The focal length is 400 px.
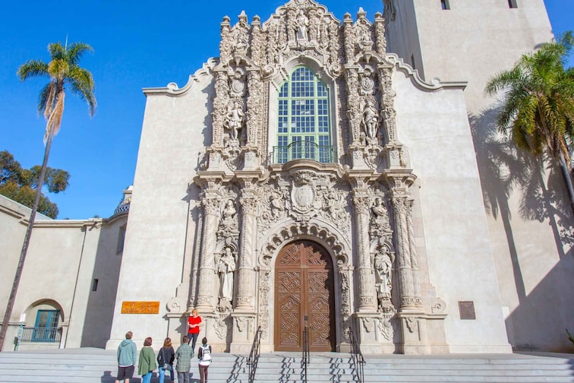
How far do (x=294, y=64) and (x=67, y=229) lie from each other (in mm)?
14257

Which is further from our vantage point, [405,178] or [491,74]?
[491,74]

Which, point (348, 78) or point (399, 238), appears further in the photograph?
point (348, 78)

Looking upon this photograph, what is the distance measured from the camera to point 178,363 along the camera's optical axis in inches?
384

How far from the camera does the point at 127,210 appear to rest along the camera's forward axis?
65.9ft

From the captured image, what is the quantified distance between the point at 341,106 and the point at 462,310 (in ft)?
31.7

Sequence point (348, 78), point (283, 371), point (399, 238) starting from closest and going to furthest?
point (283, 371)
point (399, 238)
point (348, 78)

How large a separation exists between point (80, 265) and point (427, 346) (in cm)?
1626

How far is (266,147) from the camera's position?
17.6 metres

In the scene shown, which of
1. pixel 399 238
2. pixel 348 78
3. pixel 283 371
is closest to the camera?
pixel 283 371

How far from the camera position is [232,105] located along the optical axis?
18014mm

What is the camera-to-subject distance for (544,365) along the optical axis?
10896 mm

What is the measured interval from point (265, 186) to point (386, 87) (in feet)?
22.8

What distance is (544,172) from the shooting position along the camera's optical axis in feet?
58.6

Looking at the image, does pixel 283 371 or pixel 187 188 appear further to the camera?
pixel 187 188

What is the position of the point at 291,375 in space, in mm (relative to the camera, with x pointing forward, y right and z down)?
(10573, 108, 4788)

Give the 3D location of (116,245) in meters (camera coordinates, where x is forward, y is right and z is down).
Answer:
(20.07, -8.49, 2.70)

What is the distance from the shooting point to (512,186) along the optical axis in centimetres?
1772

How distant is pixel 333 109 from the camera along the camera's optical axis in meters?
18.3

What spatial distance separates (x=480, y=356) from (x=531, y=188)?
862 cm

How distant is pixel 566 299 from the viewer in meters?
16.1

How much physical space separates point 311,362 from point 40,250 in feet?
52.4

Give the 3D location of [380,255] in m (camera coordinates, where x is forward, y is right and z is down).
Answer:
(15.27, 3.54, 2.42)
